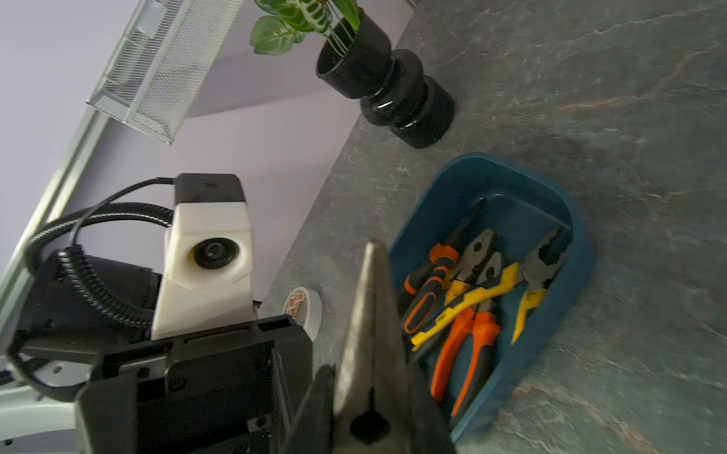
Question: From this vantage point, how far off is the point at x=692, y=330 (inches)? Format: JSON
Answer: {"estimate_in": 9}

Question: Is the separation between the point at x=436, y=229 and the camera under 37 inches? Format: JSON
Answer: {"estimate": true}

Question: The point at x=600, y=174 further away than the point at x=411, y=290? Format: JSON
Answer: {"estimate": false}

